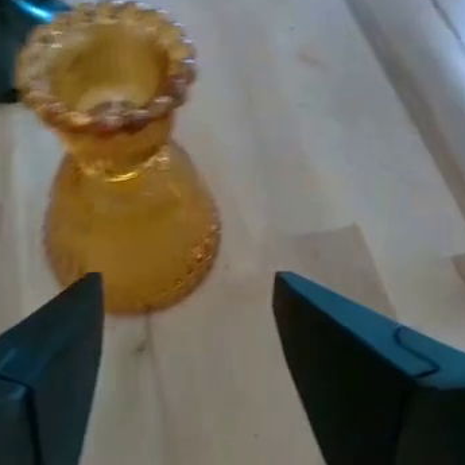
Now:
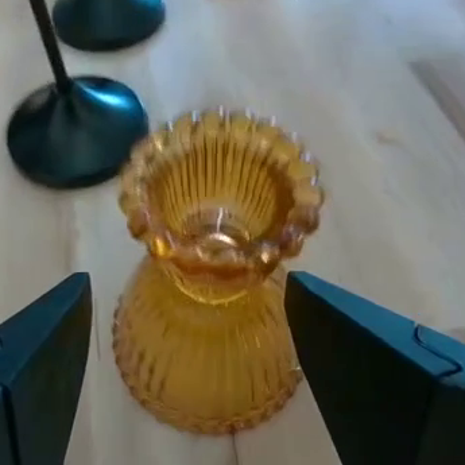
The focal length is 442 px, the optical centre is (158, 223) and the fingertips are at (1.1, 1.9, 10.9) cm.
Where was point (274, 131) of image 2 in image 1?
[158, 17]
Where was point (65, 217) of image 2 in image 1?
[4, 129]
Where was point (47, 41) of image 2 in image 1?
out of view
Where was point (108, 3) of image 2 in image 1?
out of view
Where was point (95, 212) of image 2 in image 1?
[31, 121]
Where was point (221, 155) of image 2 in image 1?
[114, 43]
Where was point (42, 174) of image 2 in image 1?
out of view
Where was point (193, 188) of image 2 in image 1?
[94, 73]
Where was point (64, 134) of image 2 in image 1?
out of view
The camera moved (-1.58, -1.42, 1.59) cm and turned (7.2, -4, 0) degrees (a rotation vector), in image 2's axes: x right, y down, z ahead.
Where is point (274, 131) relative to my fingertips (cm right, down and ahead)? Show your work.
Same point in image 1: (158, 17)
Lens distortion: small
Without the rotation = (158, 17) rotated by (-7.2, 4, 0) degrees = (188, 81)
Shift in x = 188 - 274 = -86 px
Pixels from centre = 188 - 158 = 30 px
Depth = (focal length · move right - pixels from centre · move ahead) / shift = (442 · (-1.58) - 30 · 1.59) / (-86) = (-698.36 - 47.7) / (-86) = -746.06 / (-86) = 8.7 cm
Right of the camera = (x - centre x) · depth / focal length = (274 - 158) · 8.7 / 442 = 2.3 cm
Down from the camera = (y - centre y) · depth / focal length = (131 - 223) · 8.7 / 442 = -1.8 cm
From the fingertips = (right, down, depth) - fingertips = (2.3, -1.8, 8.7) - (1.1, 1.9, 10.9) = (1.2, -3.7, -2.2) cm
Between the fingers? no
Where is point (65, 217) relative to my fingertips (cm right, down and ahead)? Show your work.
Same point in image 1: (4, 129)
Lens distortion: small
Without the rotation = (4, 129) rotated by (-7.2, 4, 0) degrees = (40, 187)
Shift in y = 187 - 217 = -30 px
Pixels from centre = 187 - 223 = -36 px
Depth = (focal length · move down - pixels from centre · move ahead) / shift = (442 · (-1.42) - (-36) · 1.59) / (-30) = (-627.64 - (-57.24)) / (-30) = -570.4 / (-30) = 19.0 cm
Right of the camera = (x - centre x) · depth / focal length = (65 - 158) · 19.0 / 442 = -4.0 cm
Down from the camera = (y - centre y) · depth / focal length = (217 - 223) · 19.0 / 442 = -0.3 cm
From the fingertips = (right, down, depth) - fingertips = (-4.0, -0.3, 19.0) - (1.1, 1.9, 10.9) = (-5.1, -2.2, 8.1) cm
Between the fingers? no
